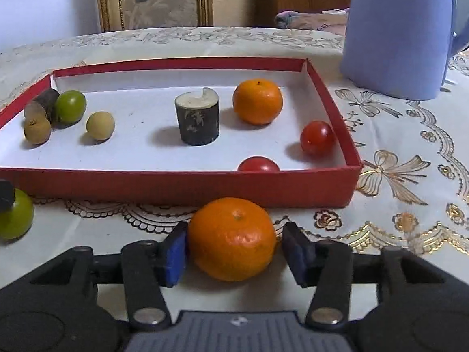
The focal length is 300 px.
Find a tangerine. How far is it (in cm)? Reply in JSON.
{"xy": [231, 234], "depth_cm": 11.9}
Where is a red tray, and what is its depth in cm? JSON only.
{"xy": [150, 155], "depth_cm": 23.3}
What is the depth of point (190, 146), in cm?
24.1
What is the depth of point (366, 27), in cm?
32.4
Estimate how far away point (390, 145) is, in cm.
24.2
